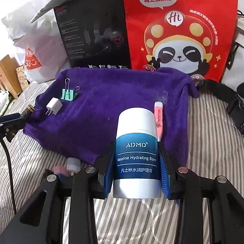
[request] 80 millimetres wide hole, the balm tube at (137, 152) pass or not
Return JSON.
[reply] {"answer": true}
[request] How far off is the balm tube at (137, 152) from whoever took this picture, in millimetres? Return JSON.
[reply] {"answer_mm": 88}
